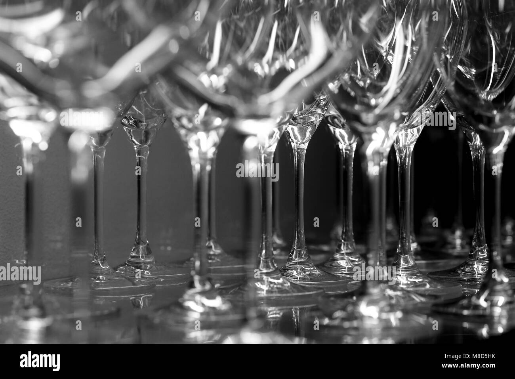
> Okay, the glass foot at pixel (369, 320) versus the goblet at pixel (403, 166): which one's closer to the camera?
the glass foot
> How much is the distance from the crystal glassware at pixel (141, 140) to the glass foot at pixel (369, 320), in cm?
approximately 20.1 cm
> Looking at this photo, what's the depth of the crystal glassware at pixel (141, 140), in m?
approximately 0.605 m
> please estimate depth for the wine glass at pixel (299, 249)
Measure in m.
approximately 0.585 m
